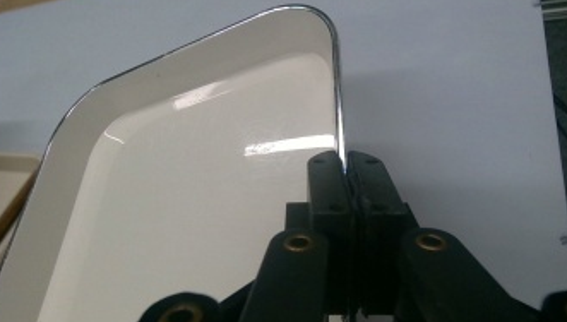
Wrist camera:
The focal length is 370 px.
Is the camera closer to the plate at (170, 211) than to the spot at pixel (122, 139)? Yes
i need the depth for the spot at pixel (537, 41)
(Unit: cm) 16.5 cm
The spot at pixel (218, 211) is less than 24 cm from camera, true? Yes
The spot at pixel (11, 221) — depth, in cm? 23.2 cm
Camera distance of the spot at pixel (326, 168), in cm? 9.7 cm
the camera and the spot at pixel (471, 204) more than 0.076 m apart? Yes
